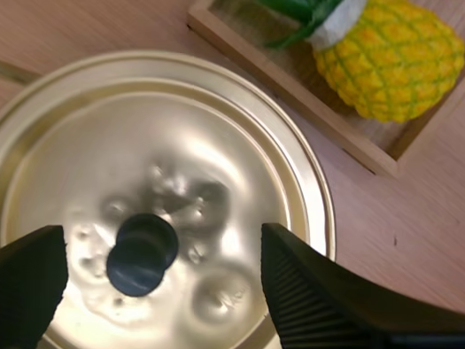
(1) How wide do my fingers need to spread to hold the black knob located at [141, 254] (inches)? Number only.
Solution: 0.9
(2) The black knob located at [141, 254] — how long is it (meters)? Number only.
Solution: 0.033
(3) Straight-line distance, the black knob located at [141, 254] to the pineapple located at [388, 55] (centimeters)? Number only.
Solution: 14.1
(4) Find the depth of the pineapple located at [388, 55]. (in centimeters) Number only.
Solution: 16.0
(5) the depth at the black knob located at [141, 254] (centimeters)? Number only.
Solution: 12.4
